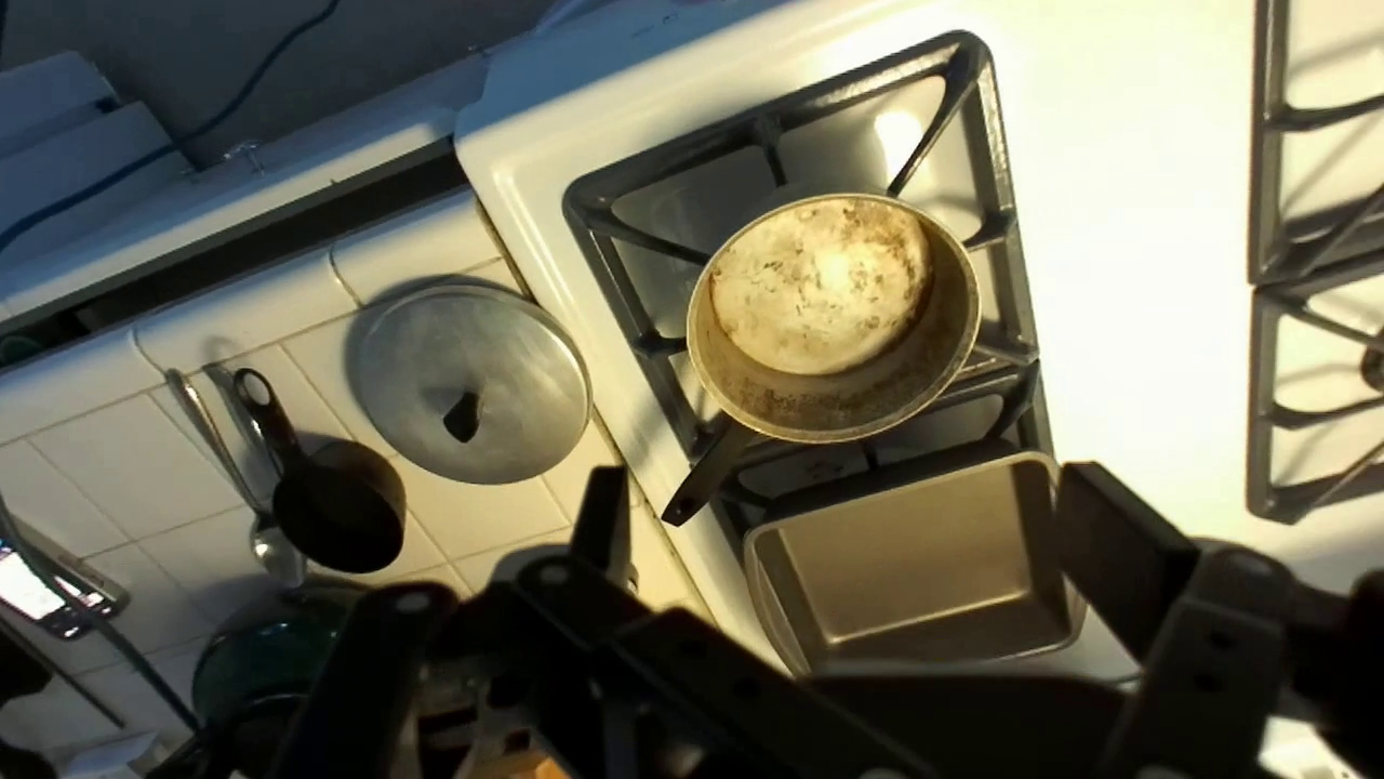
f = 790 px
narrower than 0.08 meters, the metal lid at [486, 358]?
No.
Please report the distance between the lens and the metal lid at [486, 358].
0.517 meters.
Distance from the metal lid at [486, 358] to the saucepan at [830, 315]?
That's roughly 0.225 meters.
